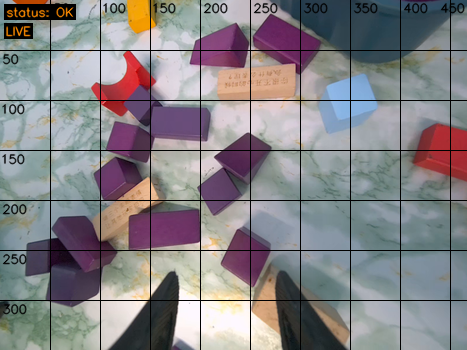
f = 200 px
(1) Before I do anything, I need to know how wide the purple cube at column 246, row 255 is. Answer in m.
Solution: 0.029 meters
